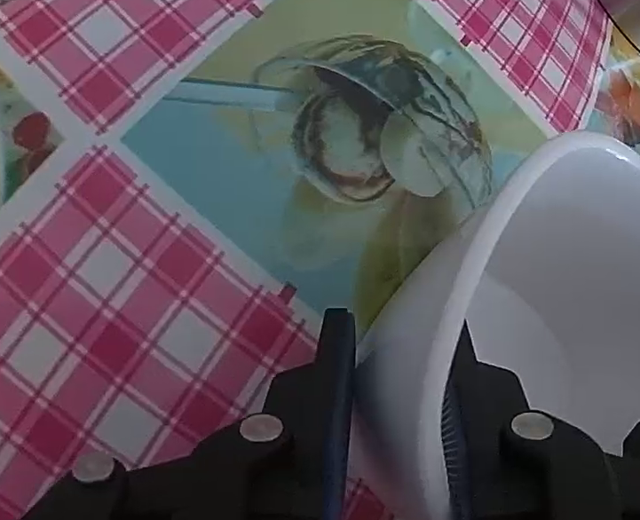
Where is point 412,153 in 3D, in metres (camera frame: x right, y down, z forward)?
(0.029, -0.033, 0.166)

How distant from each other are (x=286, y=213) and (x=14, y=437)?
90mm

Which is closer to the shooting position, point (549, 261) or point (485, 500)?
point (485, 500)

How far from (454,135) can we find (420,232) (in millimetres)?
39

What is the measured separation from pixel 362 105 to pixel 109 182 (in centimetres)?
7.9

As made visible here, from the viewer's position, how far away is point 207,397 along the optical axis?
126mm

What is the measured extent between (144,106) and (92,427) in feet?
0.261

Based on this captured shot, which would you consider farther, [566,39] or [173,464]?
[566,39]

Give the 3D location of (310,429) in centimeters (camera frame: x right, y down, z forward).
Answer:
(-0.2, 2.7, 8.5)

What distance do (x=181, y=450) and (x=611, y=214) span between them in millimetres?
125

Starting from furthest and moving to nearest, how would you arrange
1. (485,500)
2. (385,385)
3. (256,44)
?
(256,44)
(385,385)
(485,500)

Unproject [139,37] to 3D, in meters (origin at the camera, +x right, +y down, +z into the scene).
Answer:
(-0.050, -0.058, 0.134)

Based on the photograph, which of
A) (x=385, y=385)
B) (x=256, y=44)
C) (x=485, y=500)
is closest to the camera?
(x=485, y=500)

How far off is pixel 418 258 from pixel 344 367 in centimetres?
6.8

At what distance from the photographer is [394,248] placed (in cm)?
15.7

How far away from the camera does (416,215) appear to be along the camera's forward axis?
162 mm

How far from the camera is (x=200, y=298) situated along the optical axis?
13.0 cm

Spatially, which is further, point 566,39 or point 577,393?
point 566,39

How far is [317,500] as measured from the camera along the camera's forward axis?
0.238ft

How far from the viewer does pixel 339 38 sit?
0.531ft

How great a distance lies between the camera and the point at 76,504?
6.7 centimetres

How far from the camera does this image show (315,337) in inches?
5.54

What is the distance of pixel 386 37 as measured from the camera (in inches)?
6.72
